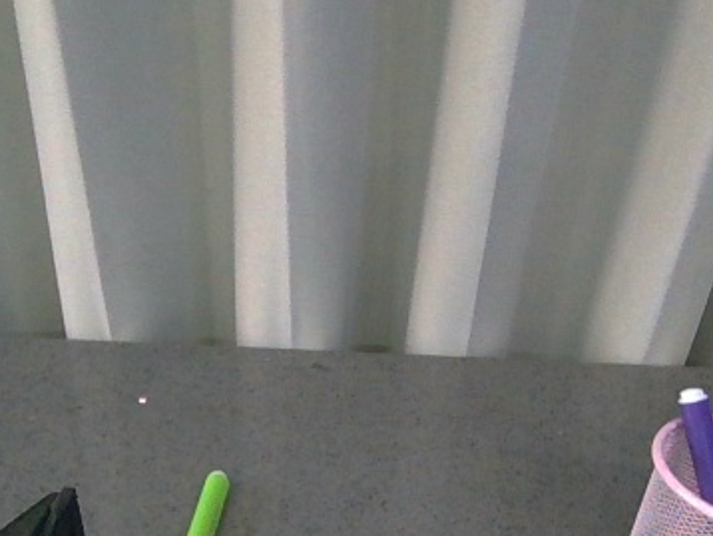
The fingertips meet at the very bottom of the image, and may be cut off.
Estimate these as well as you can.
(1) Distance from the jaw tips to the purple pen near column 694, row 405 along the approach axis? Reply in plain English.
Solution: The approach depth from the fingertips to the purple pen near column 694, row 405 is about 0.271 m.
(2) how much do we shift the wrist sideways to center the fingers on the purple pen near column 694, row 405
Reply in plain English.
Solution: The left/right displacement of the purple pen near column 694, row 405 relative to the tool tip is 0.187 m to the right.
